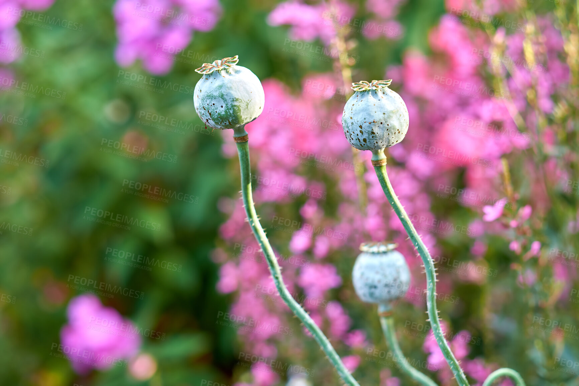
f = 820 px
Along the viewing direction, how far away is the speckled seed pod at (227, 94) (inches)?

about 16.4 inches

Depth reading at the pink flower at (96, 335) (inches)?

about 30.7 inches

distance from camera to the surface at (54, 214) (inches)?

about 35.1 inches

